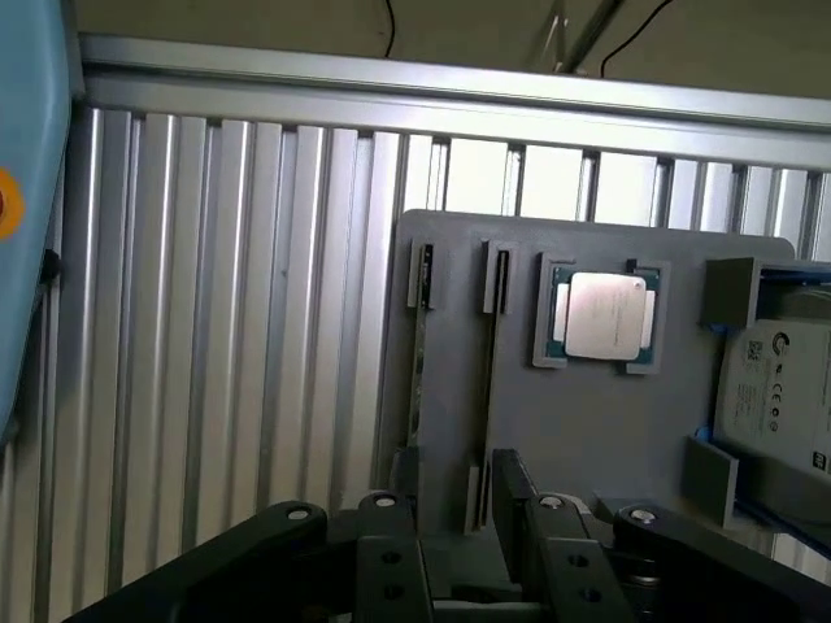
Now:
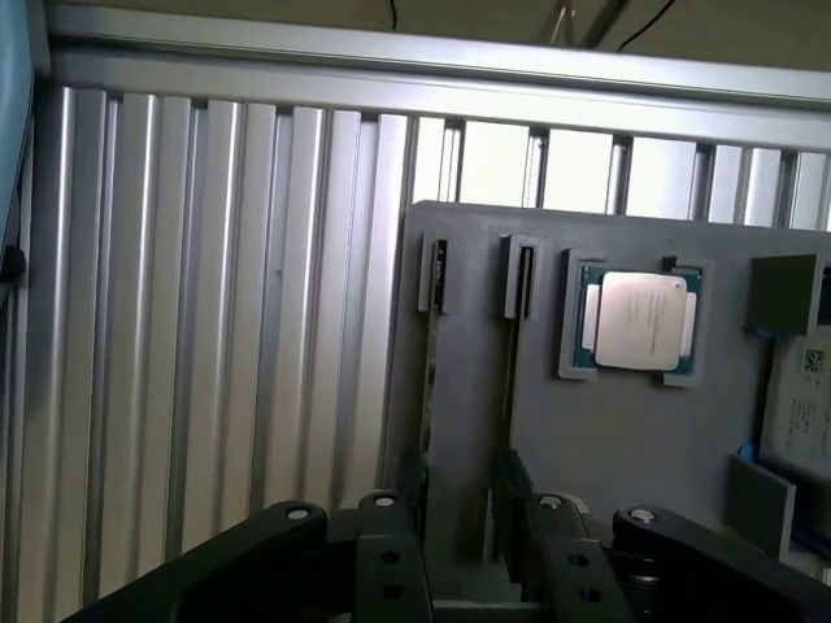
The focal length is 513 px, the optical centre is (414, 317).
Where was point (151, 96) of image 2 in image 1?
[170, 116]
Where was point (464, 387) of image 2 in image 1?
[449, 375]
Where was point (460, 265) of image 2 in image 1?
[445, 266]
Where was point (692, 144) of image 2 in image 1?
[653, 158]
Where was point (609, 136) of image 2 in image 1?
[579, 151]
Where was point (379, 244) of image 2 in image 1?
[374, 248]
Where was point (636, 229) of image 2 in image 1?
[602, 234]
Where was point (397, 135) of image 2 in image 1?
[390, 150]
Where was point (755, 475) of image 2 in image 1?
[706, 453]
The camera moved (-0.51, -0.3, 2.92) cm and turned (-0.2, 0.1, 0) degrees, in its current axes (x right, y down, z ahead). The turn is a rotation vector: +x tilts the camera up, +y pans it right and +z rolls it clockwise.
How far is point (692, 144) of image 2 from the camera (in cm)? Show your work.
In image 1: (653, 158)
Lens distortion: small
With the camera's turn undone = (653, 158) rotated by (0.2, -0.1, 0) degrees = (652, 156)
Shift in x = 652 - 692 = -40 px
Pixels from centre = 652 - 414 = 238 px
Depth = (focal length * move right - pixels from centre * move ahead) / shift = (513 * (-0.51) - 238 * 2.92) / (-40) = (-261.63 - 694.96) / (-40) = -956.59 / (-40) = 23.9 cm
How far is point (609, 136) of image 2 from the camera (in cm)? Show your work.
In image 1: (579, 151)
Lens distortion: small
With the camera's turn undone = (579, 151) rotated by (0.2, -0.1, 0) degrees = (578, 149)
Shift in x = 578 - 609 = -31 px
Pixels from centre = 578 - 414 = 164 px
Depth = (focal length * move right - pixels from centre * move ahead) / shift = (513 * (-0.51) - 164 * 2.92) / (-31) = (-261.63 - 478.88) / (-31) = -740.51 / (-31) = 23.9 cm
